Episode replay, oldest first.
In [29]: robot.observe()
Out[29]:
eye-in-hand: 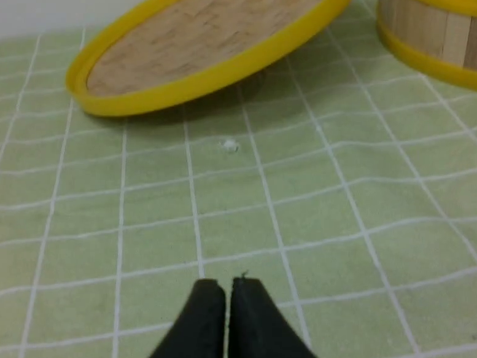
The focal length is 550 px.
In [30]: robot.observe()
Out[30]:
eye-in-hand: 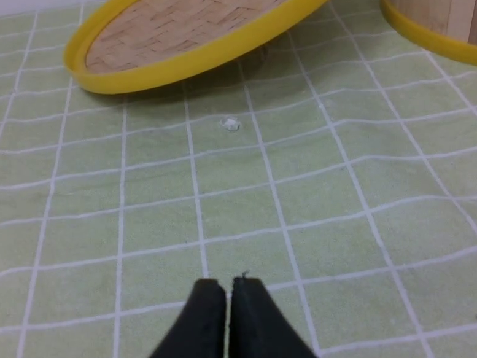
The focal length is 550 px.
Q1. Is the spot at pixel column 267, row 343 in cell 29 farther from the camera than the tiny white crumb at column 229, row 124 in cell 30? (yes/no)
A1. No.

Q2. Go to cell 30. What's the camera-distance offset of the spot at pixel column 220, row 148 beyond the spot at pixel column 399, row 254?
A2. 8.4 cm.

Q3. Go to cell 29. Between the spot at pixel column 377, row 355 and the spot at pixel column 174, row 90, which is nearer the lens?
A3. The spot at pixel column 377, row 355.

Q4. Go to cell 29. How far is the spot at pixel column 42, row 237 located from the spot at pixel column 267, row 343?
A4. 29.1 cm.

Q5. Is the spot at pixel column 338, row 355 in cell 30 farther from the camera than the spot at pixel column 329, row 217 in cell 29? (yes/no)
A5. No.

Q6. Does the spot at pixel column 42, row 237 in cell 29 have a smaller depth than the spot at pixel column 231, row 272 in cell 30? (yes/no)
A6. No.

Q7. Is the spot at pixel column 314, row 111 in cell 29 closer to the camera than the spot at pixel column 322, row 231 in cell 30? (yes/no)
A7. No.

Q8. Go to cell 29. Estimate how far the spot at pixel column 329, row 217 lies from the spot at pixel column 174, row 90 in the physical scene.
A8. 13.2 cm.

